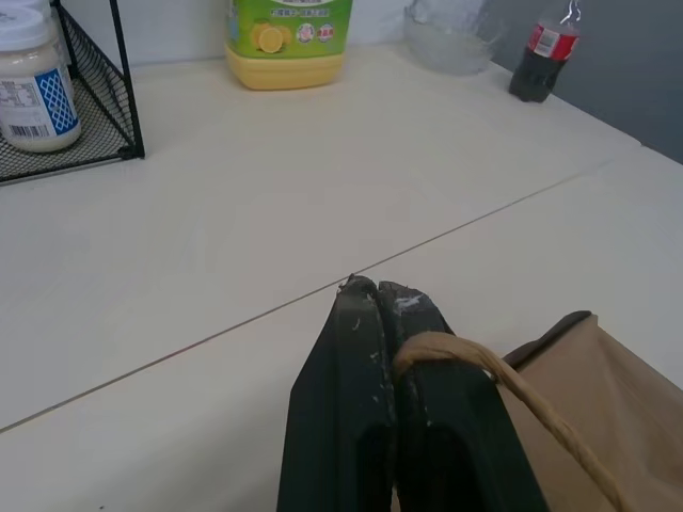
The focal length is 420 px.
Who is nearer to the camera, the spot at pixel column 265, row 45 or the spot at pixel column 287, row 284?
the spot at pixel column 287, row 284
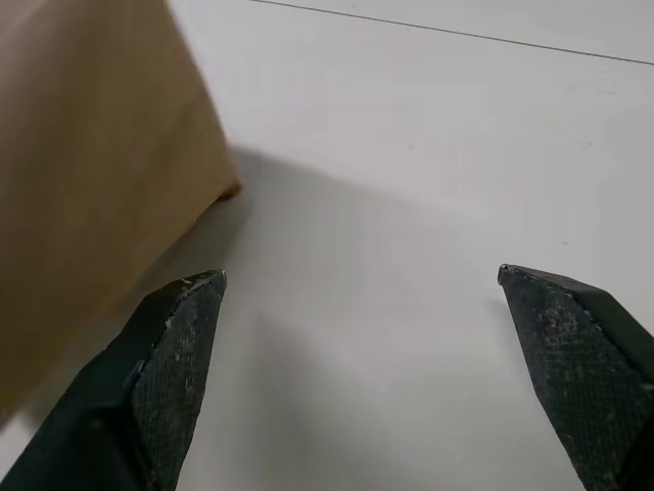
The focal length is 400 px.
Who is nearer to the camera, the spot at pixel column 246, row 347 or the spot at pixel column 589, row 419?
the spot at pixel column 589, row 419
